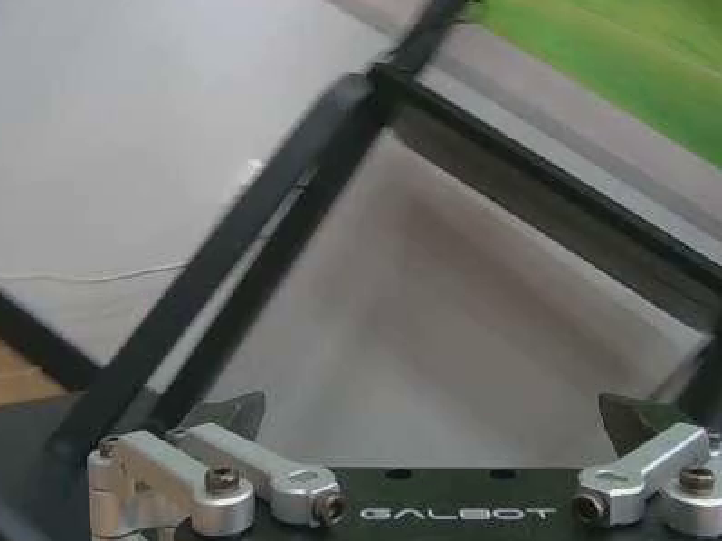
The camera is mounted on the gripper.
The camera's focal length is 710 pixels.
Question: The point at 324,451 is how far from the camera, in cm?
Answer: Maybe 97.4 centimeters.

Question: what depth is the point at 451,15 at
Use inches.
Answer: Around 33.8 inches.

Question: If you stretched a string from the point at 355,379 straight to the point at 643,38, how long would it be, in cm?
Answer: Roughly 61.0 centimeters in a straight line.

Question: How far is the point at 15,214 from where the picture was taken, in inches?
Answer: 42.1 inches or so.

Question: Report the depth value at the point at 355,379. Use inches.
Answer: Roughly 38.3 inches from the viewpoint.

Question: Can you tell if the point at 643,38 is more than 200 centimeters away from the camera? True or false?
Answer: false

